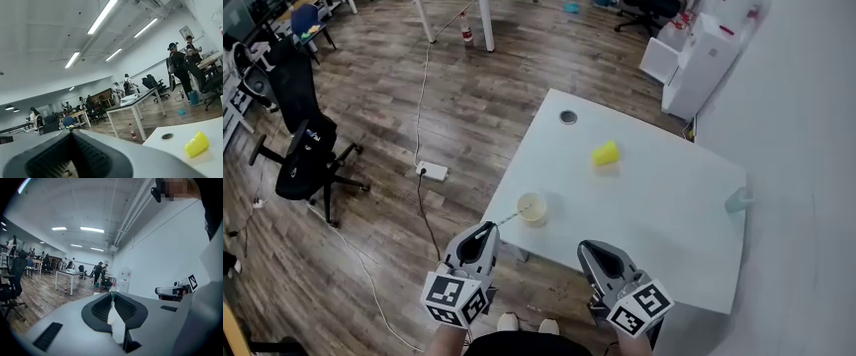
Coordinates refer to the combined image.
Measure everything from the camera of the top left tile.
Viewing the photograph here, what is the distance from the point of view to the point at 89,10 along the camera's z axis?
2701 millimetres

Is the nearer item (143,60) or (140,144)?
(140,144)

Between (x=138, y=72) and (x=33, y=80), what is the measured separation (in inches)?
208.30

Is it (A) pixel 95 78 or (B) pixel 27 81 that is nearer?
(B) pixel 27 81

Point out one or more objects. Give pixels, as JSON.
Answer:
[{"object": "yellow cup", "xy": [195, 145]}]

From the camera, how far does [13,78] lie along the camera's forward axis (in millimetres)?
3140

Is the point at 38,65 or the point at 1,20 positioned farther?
the point at 38,65

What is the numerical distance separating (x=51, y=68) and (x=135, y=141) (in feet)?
14.11

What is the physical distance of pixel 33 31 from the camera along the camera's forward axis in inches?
89.12

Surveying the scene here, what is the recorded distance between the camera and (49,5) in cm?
184.4

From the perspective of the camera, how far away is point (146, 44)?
211.32 inches

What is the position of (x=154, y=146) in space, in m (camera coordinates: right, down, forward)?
(0.219, 0.280, 0.518)

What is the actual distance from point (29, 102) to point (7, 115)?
1.51 meters

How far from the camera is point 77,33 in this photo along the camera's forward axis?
3.41 metres

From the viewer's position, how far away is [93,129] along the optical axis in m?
3.97

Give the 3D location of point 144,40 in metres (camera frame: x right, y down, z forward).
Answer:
(1.807, -2.442, 5.383)

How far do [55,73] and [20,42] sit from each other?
2.23 metres

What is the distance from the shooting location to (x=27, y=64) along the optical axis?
11.361 feet
